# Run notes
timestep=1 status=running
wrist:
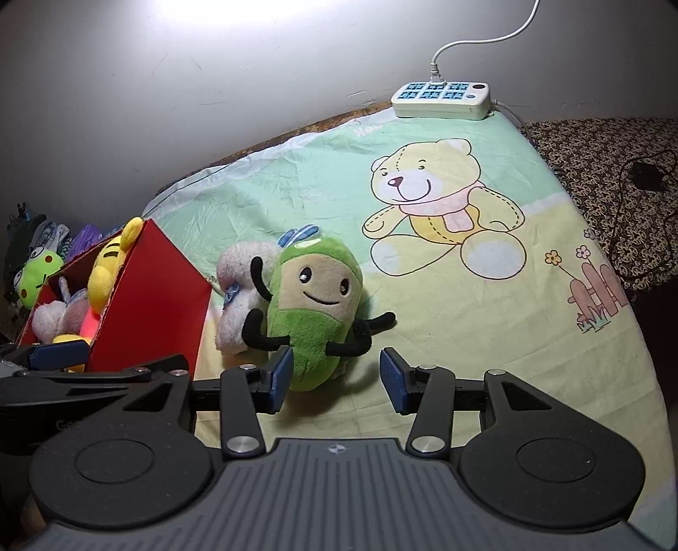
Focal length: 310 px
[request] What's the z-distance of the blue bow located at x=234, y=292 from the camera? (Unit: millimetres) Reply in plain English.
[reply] Relative to the camera, the blue bow located at x=234, y=292 sits at a depth of 293 mm.
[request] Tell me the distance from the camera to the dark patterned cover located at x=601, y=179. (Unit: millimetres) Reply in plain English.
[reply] The camera sees the dark patterned cover located at x=601, y=179 at a depth of 433 mm.
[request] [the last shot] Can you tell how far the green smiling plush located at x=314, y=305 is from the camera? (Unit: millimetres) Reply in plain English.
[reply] In camera coordinates, the green smiling plush located at x=314, y=305 has a depth of 242 mm.
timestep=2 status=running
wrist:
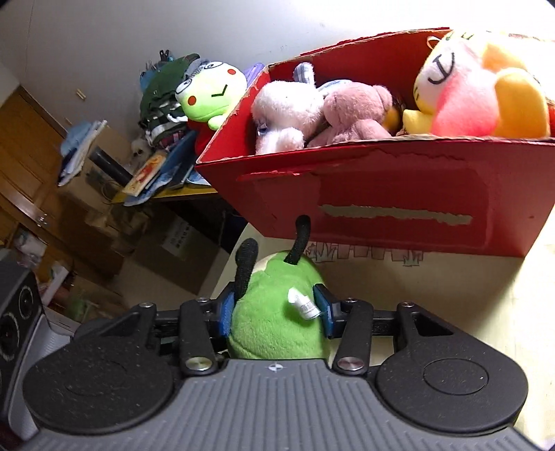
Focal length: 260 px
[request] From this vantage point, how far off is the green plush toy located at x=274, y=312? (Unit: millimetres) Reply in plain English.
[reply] The green plush toy located at x=274, y=312 sits 112 mm from the camera.
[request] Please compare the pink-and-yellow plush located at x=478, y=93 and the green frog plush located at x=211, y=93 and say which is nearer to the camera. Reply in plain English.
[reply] Of the pink-and-yellow plush located at x=478, y=93 and the green frog plush located at x=211, y=93, nearest the camera position is the pink-and-yellow plush.
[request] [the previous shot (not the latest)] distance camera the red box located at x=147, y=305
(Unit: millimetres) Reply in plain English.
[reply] The red box located at x=147, y=305 lies at roughly 274 mm from the camera.
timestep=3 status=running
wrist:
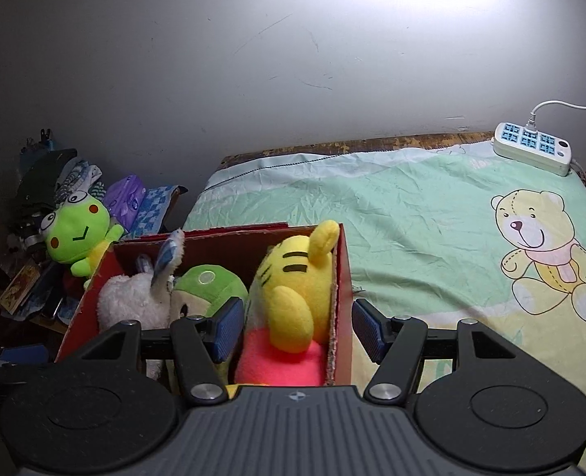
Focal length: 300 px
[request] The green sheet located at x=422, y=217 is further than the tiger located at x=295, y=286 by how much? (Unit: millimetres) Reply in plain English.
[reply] Compared with the tiger located at x=295, y=286, the green sheet located at x=422, y=217 is farther from the lens by 212 mm.
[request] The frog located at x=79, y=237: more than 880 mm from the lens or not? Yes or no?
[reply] No.
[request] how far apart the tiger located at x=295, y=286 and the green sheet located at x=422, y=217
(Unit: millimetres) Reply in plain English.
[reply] Measured in 3D, the distance from the tiger located at x=295, y=286 to the green sheet located at x=422, y=217 is 295 mm.
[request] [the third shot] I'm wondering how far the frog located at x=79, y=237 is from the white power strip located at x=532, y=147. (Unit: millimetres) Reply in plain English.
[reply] As the crow flies, the white power strip located at x=532, y=147 to the frog located at x=79, y=237 is 860 mm.
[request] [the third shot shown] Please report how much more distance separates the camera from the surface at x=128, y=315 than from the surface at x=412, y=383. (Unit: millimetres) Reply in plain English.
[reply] Compared with the surface at x=412, y=383, the surface at x=128, y=315 is farther from the lens by 174 mm.
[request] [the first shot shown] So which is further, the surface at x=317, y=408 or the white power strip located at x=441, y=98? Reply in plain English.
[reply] Measured from the camera, the farther of the surface at x=317, y=408 and the white power strip located at x=441, y=98 is the white power strip located at x=441, y=98.
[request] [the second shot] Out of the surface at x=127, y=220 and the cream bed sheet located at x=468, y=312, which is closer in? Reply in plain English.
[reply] Between the surface at x=127, y=220 and the cream bed sheet located at x=468, y=312, the one closer to the camera is the cream bed sheet located at x=468, y=312.
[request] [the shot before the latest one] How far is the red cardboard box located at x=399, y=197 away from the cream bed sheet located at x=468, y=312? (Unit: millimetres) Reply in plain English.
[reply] The vector from the red cardboard box located at x=399, y=197 to the cream bed sheet located at x=468, y=312 has a length of 117 mm.
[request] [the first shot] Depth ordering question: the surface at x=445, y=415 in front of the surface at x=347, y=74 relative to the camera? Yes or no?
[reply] Yes.
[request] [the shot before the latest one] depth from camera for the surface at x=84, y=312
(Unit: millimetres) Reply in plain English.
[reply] The surface at x=84, y=312 lies at roughly 1504 mm from the camera.
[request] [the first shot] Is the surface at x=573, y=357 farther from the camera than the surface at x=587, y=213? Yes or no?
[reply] No.
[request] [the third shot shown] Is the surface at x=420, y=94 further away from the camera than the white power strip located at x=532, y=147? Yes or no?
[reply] Yes.
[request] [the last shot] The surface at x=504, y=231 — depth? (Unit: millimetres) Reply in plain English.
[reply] The distance from the camera to the surface at x=504, y=231 is 372 mm.
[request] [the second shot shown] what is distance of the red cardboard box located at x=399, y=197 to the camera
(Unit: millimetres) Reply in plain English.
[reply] The red cardboard box located at x=399, y=197 lies at roughly 164 mm from the camera.
